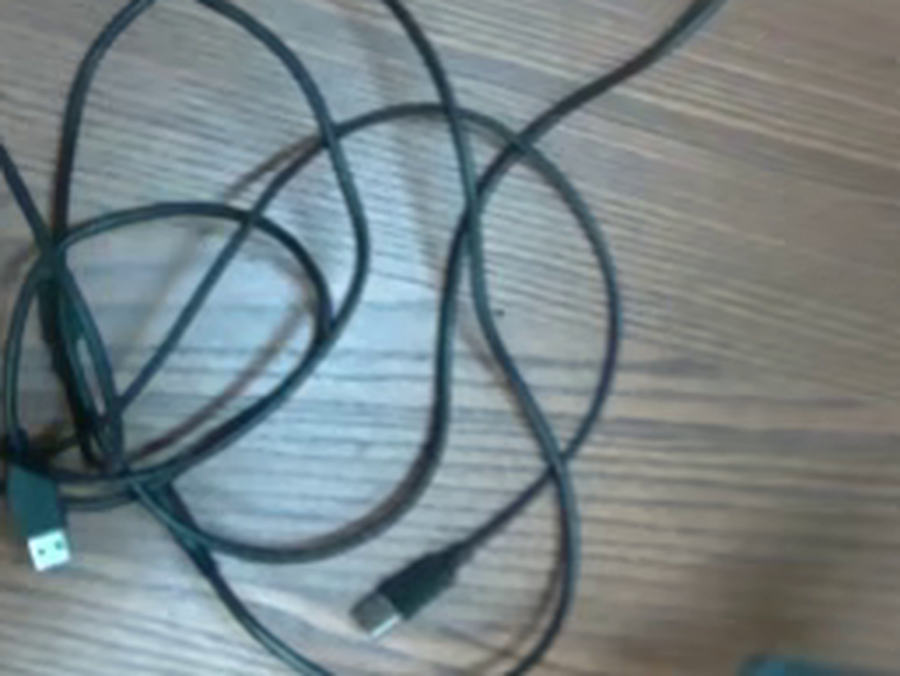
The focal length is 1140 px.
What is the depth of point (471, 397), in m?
0.43
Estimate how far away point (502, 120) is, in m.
0.43
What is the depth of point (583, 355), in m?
0.44
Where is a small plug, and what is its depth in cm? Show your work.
Pixel: (36, 506)
Endpoints: (23, 467), (55, 564)
Apparent size = √((55 − 23)² + (564 − 467)²) = 102 px
Actual size ≈ 3.3 cm
Depth = focal length × actual size ÷ apparent size = 1140 × 3.3 ÷ 102 = 36.9 cm
